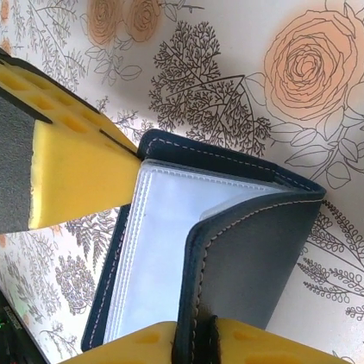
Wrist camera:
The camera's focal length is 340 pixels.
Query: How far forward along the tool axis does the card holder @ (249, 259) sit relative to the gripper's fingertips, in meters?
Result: 0.011 m along the approach axis.
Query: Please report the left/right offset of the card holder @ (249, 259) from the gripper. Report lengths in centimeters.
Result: 1.5 cm right, roughly.
